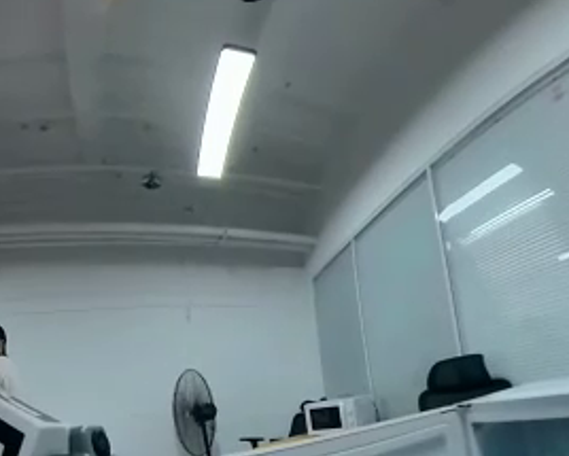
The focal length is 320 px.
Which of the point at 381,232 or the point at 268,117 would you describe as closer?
the point at 381,232

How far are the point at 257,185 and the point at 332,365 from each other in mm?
1961

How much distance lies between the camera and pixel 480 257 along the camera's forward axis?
4.596 feet

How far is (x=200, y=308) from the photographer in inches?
136.89

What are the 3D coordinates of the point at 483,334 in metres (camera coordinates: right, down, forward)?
(0.927, 0.481, 1.280)

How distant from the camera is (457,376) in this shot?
1219mm

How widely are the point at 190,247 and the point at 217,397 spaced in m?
1.62

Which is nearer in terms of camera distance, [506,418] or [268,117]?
[506,418]

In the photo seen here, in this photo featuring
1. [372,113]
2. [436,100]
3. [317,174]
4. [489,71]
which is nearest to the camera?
[489,71]

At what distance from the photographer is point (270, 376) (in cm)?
312.7

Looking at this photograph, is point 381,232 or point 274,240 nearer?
point 381,232

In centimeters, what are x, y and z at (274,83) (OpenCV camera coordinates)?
(-14.3, -124.4, 303.0)

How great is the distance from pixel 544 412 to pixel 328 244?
2.97 meters

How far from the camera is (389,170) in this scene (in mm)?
2370

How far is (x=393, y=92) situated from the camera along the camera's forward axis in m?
2.54

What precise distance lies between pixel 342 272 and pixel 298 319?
0.88 metres

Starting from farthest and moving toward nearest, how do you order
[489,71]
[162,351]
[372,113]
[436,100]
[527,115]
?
[162,351], [372,113], [436,100], [489,71], [527,115]

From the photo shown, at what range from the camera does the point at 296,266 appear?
379.1 cm

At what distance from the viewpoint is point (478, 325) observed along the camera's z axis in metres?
1.32

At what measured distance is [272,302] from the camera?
11.643 ft

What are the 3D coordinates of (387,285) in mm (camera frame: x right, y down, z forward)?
(696, 382, 2181)

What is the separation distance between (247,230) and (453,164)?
7.482 ft

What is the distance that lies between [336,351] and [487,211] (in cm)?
198.2
